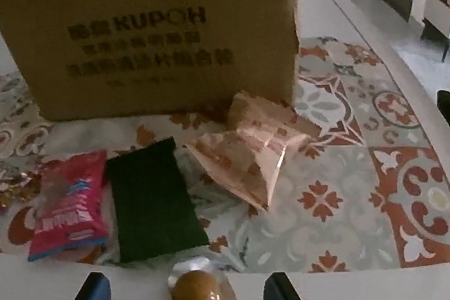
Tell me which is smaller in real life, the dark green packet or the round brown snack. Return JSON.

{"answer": "round brown snack"}

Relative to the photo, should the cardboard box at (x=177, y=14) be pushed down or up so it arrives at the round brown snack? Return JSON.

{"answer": "down"}

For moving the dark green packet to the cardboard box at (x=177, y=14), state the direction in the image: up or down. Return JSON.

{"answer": "up"}

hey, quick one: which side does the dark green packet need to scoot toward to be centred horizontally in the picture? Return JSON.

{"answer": "right"}

